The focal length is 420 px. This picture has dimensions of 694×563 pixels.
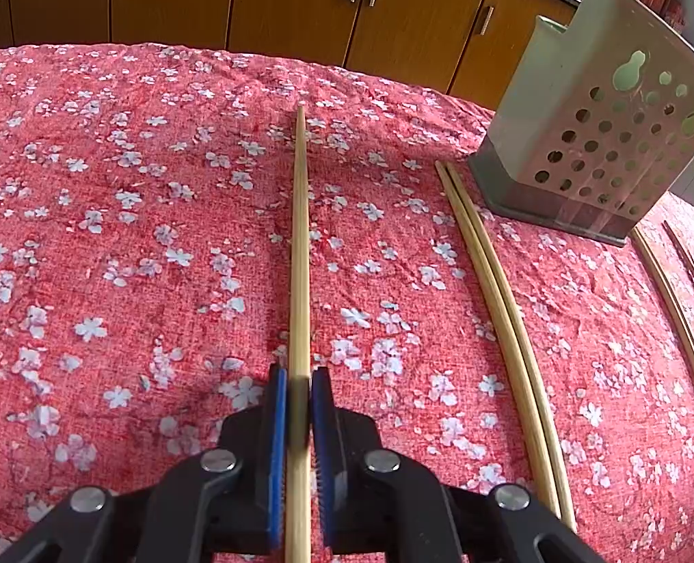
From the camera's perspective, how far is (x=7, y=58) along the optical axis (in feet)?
0.692

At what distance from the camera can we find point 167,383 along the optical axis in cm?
11.7

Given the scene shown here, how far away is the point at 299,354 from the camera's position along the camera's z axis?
13.1 cm

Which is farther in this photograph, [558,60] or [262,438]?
[558,60]

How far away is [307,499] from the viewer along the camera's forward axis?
0.105m

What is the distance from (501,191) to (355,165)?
0.269ft

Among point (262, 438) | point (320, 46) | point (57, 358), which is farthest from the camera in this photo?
point (320, 46)

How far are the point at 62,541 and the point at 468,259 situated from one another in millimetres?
186

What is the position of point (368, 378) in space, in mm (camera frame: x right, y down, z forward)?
(7, 32, 139)

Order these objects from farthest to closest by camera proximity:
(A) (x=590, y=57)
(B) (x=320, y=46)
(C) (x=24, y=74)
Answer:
1. (B) (x=320, y=46)
2. (C) (x=24, y=74)
3. (A) (x=590, y=57)

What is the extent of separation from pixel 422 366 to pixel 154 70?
0.809 ft

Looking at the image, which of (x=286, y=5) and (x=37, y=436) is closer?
(x=37, y=436)

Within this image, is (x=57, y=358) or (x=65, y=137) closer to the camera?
(x=57, y=358)

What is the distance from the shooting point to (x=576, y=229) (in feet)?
0.779

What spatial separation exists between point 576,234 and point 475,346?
0.454 feet

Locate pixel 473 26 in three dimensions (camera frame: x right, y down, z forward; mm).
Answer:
(433, -815, 1136)

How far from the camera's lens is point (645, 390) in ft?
0.570

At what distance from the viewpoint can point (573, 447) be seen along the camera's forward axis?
142mm

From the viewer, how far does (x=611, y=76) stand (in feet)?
0.503

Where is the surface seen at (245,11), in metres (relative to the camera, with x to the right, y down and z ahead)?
(-0.278, -0.799, 1.030)

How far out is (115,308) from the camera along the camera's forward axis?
0.416 ft

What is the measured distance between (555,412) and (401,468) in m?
0.111

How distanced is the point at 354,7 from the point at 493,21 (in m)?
0.461
